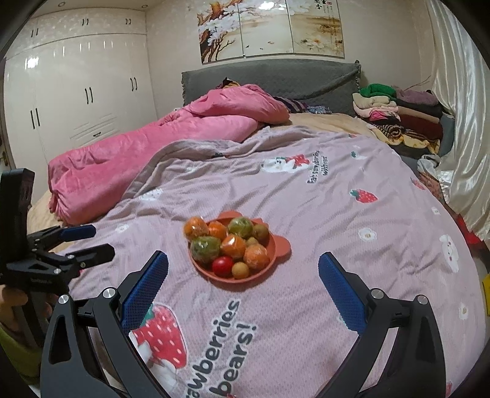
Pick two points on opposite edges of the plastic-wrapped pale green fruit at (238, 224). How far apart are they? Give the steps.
Physical span ≈ 4.0 cm
Opposite edges: (230, 221), (252, 231)
Span in pixels = √((252 − 230)² + (231 − 221)²) = 24 px
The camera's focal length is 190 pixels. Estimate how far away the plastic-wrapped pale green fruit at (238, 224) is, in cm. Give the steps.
Depth = focal length × physical span / span in pixels = 190 × 4.0 / 24 = 31.7 cm
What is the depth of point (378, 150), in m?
0.634
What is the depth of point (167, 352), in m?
0.165
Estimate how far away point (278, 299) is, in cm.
21.8
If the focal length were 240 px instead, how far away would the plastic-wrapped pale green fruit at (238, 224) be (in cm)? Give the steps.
Depth = focal length × physical span / span in pixels = 240 × 4.0 / 24 = 40.0 cm
